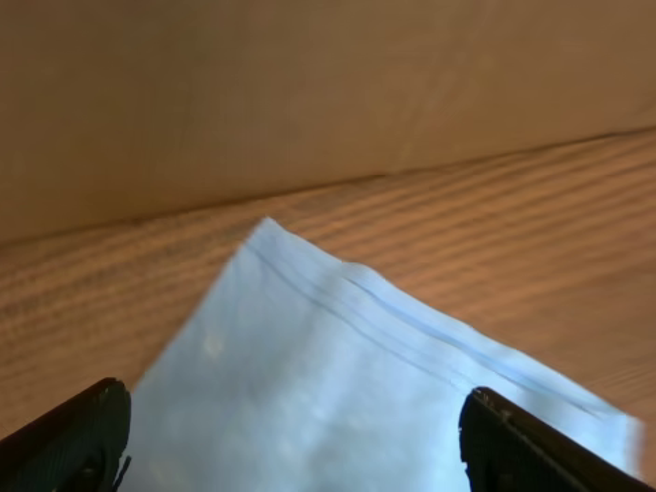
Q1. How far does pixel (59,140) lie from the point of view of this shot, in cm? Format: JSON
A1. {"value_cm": 14.1}

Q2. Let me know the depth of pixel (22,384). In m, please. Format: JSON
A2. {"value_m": 0.169}

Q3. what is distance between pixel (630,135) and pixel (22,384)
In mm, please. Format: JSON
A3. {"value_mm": 337}

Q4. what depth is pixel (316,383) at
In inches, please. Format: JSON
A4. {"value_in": 7.3}

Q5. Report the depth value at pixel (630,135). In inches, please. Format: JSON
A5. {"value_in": 10.6}

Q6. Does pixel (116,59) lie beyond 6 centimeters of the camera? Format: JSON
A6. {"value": true}

